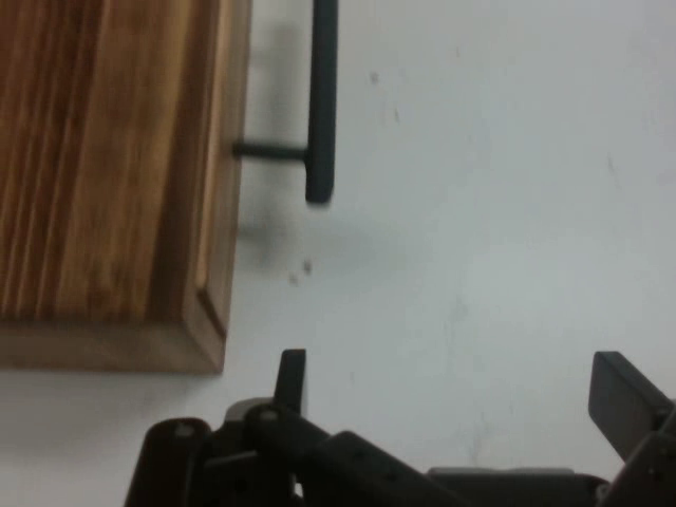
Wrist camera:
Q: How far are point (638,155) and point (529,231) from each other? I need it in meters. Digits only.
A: 0.10
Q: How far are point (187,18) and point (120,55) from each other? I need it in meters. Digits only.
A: 0.03
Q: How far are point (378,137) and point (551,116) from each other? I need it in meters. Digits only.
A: 0.12
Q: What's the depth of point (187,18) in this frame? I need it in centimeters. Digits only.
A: 29
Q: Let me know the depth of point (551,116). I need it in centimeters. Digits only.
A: 45
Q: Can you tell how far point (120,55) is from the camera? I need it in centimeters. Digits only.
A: 28
